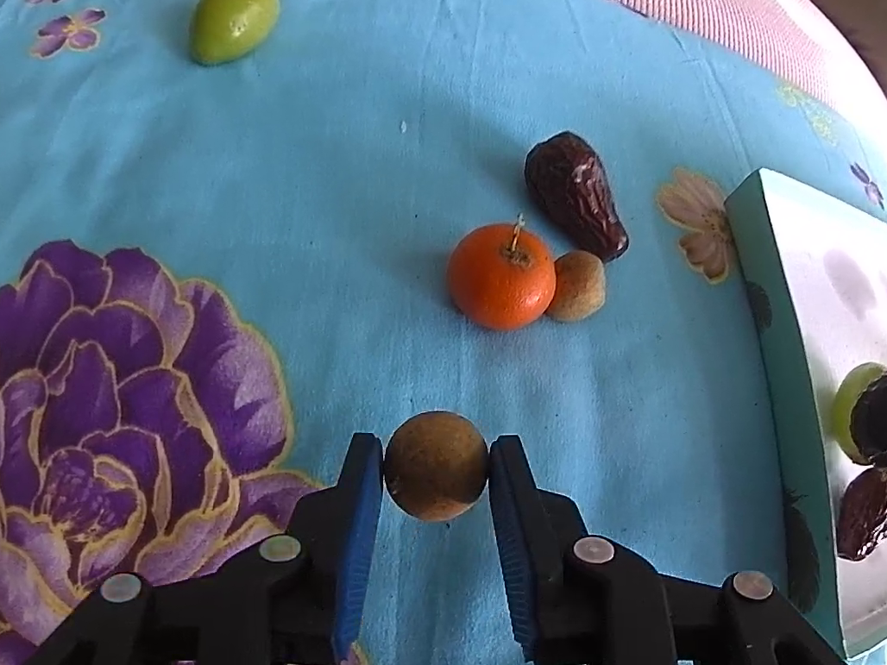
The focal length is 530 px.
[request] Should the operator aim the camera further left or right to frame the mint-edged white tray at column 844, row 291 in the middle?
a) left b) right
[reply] b
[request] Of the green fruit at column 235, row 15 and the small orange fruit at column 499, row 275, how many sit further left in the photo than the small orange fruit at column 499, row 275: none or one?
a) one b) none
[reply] a
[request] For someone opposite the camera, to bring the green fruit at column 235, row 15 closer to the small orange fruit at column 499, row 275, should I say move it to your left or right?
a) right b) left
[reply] b
